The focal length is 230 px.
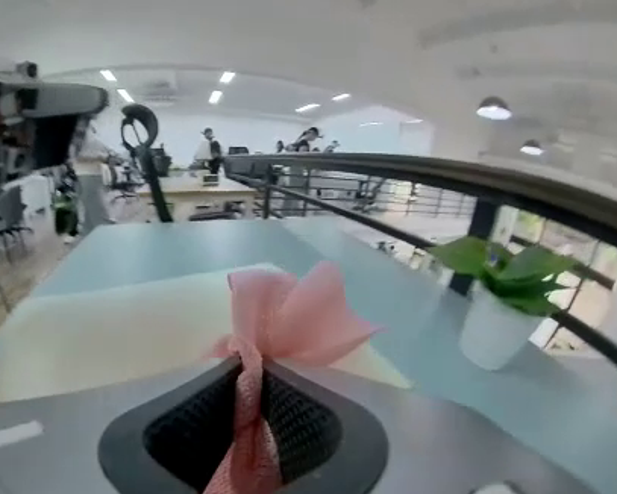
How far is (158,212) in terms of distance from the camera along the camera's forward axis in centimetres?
63.2

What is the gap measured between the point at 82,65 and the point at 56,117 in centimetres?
331.5

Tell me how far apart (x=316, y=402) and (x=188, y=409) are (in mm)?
43

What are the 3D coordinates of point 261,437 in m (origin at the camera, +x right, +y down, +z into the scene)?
(-0.017, 0.090, 0.090)

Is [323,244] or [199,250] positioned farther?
[323,244]

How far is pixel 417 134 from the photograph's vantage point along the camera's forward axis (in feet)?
16.595

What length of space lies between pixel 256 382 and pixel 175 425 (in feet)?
0.138

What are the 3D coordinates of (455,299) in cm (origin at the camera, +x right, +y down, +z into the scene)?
(30.0, 10.3, 44.7)

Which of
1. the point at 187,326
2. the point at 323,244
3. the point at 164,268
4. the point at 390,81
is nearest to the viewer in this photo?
the point at 187,326

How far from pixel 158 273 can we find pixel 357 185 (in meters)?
4.547

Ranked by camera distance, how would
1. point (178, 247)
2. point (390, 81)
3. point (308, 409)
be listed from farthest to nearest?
point (390, 81) > point (178, 247) > point (308, 409)

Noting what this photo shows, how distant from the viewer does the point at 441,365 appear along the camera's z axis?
269 millimetres

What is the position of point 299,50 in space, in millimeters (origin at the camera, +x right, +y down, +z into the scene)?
(24, -2729, 2662)

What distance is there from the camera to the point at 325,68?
116.75 inches

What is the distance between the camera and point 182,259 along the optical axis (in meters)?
0.427

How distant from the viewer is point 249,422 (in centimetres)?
8.9

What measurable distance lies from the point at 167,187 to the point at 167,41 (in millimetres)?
2151

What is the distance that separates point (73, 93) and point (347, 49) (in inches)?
163.37

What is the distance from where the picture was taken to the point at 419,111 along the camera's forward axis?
4232 millimetres

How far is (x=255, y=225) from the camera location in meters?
0.744

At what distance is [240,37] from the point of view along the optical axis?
2.217m

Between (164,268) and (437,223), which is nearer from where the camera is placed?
(164,268)

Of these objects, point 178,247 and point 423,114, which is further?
point 423,114
